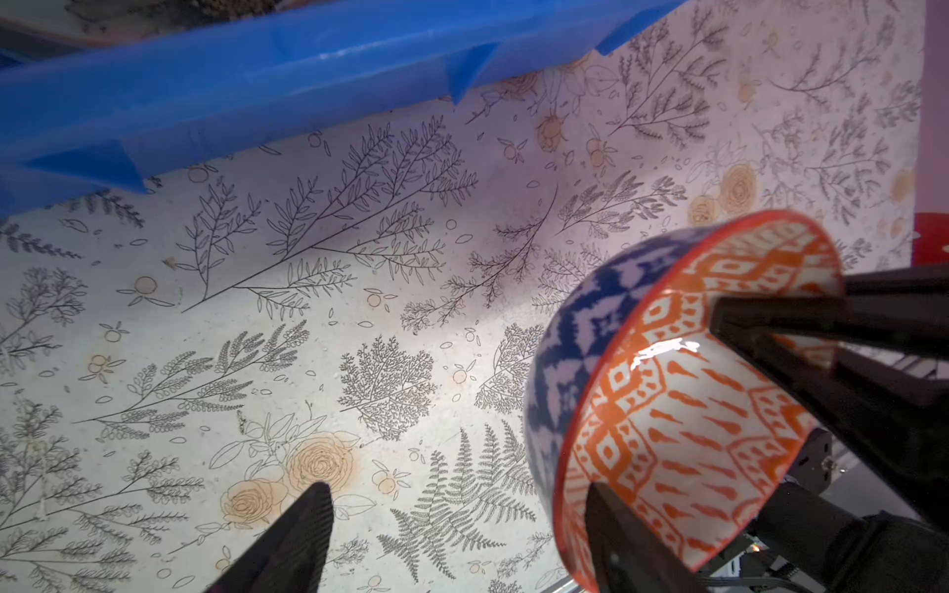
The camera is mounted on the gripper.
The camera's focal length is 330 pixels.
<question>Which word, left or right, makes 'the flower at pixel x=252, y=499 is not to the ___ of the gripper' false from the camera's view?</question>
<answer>Left.</answer>
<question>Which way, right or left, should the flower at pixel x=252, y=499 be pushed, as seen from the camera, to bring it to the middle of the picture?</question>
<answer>Right.</answer>
